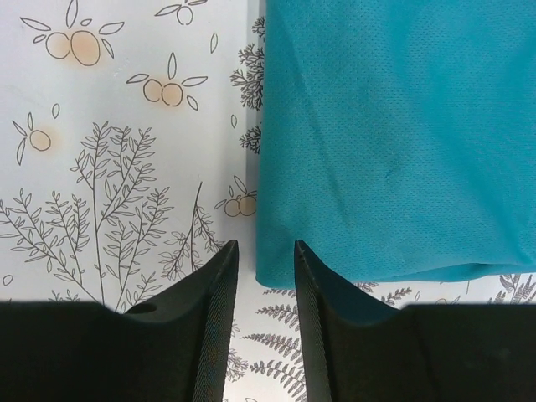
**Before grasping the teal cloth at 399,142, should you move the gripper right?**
yes

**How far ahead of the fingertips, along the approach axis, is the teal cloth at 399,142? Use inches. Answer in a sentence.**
For the fingertips to be even with the teal cloth at 399,142, the arm must advance 1.5 inches.

